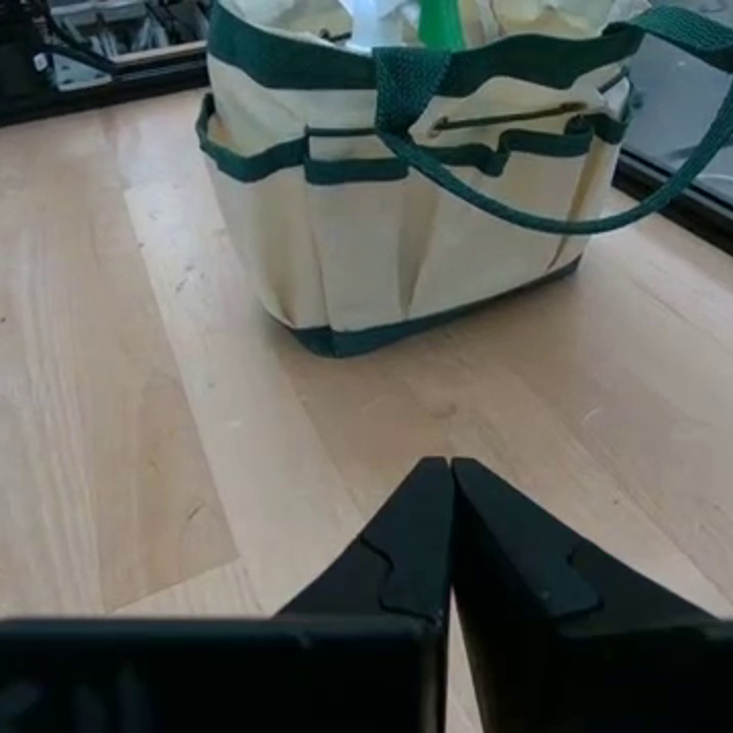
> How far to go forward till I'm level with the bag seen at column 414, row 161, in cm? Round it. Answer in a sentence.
In the pointing direction, the distance still to close between the jaws and the bag seen at column 414, row 161 is 13 cm.
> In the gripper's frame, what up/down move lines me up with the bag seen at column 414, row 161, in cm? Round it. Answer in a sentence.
For the arm to point straight at the bag seen at column 414, row 161, its up/down shift in the gripper's frame is 4 cm up.
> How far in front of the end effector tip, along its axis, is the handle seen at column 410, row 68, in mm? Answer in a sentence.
For the fingertips to be even with the handle seen at column 410, row 68, the arm must advance 136 mm.
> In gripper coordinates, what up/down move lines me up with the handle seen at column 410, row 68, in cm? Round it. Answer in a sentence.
The gripper's vertical error to the handle seen at column 410, row 68, expressed in its own frame, is 7 cm up.
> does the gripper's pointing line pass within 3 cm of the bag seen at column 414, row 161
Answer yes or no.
No
